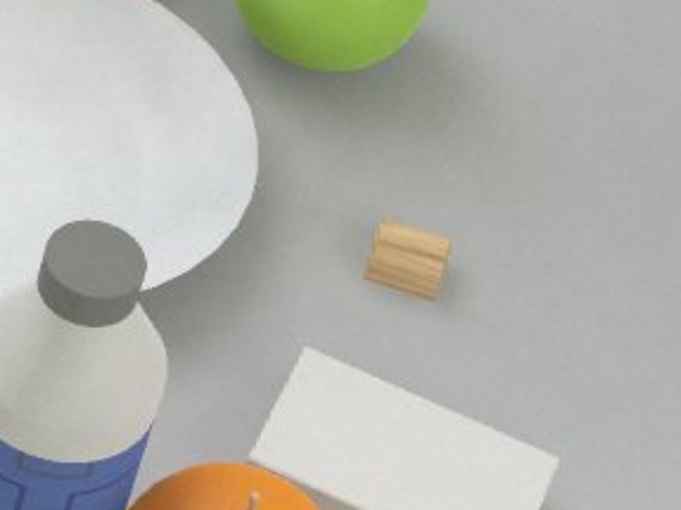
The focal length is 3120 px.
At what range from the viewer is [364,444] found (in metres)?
1.033

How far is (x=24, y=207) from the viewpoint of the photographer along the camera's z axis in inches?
43.02

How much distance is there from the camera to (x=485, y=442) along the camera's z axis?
104.7 cm

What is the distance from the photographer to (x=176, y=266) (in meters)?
1.065

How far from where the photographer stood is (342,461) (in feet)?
3.366
